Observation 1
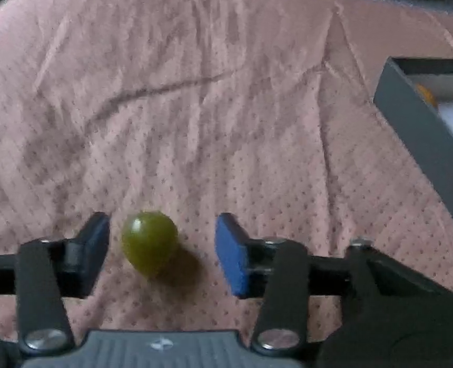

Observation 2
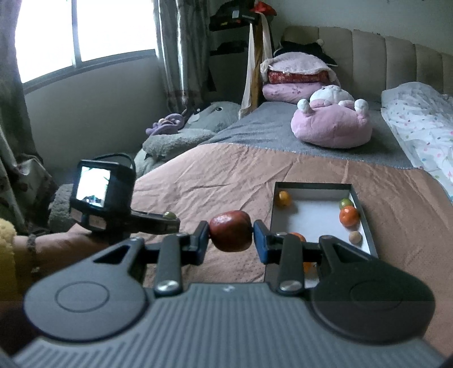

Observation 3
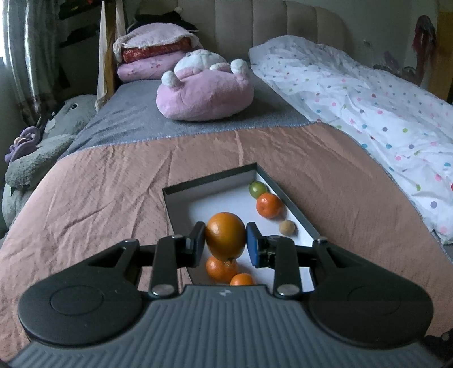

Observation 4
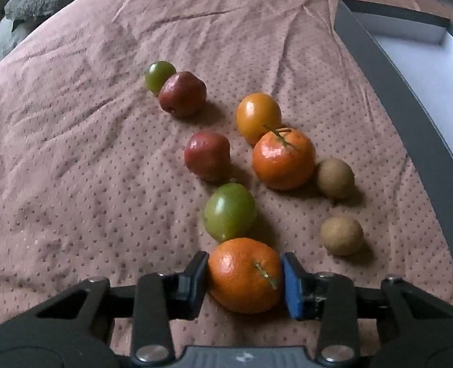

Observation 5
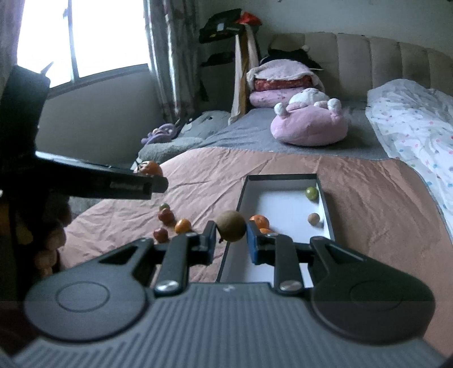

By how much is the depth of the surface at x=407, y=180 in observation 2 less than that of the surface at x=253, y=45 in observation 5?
96.0cm

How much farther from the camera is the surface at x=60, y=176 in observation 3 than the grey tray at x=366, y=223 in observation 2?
7.7cm

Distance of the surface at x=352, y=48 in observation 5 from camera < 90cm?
no

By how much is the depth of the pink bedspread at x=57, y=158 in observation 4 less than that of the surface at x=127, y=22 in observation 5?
108.9cm

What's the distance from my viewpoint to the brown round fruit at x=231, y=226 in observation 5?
about 13.7cm

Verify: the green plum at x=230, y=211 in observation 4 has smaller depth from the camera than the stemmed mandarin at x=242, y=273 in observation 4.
no

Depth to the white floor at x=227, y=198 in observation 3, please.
about 37.6cm

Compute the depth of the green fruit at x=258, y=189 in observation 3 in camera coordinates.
about 36.5cm

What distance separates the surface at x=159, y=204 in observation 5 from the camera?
about 53.5cm

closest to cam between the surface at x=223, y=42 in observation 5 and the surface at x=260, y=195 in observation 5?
the surface at x=260, y=195 in observation 5

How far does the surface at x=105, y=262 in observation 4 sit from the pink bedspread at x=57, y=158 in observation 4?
about 9.2cm

